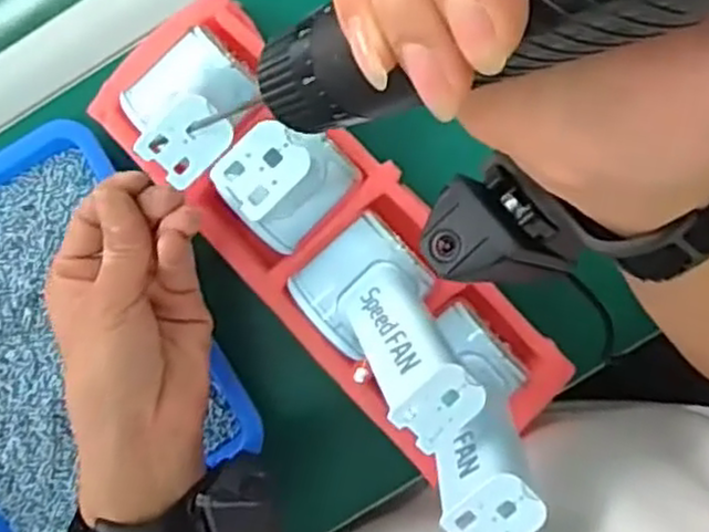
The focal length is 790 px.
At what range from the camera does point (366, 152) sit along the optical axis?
16.00 inches

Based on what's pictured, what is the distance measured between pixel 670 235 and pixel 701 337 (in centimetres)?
15.7

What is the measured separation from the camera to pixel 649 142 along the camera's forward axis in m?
0.170

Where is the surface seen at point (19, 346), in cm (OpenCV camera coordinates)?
(-18.9, 4.4, 44.9)

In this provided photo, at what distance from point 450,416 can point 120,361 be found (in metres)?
0.151

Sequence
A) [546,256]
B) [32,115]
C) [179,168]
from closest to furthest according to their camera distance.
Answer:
[546,256], [179,168], [32,115]

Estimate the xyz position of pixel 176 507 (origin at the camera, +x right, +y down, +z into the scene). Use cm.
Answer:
(-8.3, 11.0, 38.1)

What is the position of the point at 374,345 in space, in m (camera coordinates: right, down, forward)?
(0.008, 0.032, 0.332)

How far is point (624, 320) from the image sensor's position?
0.390m

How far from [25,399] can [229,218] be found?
164 mm

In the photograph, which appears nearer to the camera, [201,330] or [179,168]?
[179,168]

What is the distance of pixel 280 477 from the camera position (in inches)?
18.46

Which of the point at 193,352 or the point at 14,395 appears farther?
the point at 14,395

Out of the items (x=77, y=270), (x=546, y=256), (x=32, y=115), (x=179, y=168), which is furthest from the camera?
(x=32, y=115)

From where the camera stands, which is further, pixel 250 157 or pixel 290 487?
pixel 290 487

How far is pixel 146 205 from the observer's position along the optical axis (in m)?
0.357

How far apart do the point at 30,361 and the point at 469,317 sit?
247 mm

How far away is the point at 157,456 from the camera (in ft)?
1.219

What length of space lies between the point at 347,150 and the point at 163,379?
0.143 metres

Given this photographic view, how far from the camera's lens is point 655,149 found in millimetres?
171

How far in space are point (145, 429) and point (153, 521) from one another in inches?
1.65

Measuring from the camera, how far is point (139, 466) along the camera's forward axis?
1.206ft

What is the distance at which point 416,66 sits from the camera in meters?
0.162
